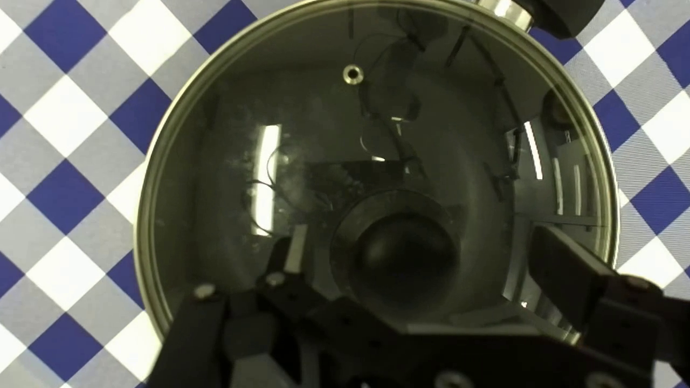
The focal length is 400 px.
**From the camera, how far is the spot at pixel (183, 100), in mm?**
188 mm.

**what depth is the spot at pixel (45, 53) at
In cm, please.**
28.0 cm.

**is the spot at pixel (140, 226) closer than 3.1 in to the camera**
No.

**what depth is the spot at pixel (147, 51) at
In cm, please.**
28.4 cm.

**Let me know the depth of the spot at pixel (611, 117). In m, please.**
0.314 m.

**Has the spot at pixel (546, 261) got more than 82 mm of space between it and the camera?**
Yes.

